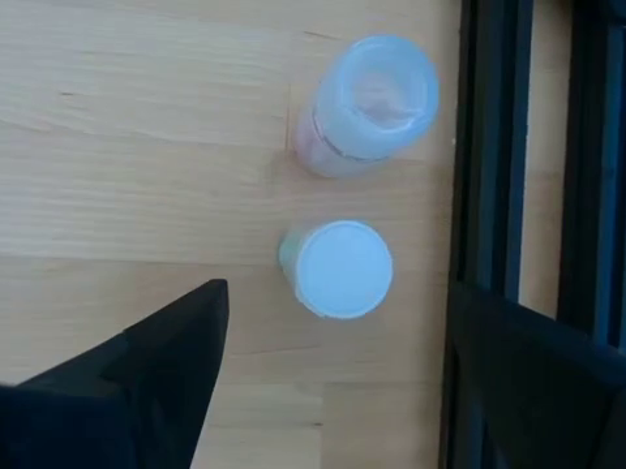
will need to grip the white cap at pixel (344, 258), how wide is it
1.0 inches
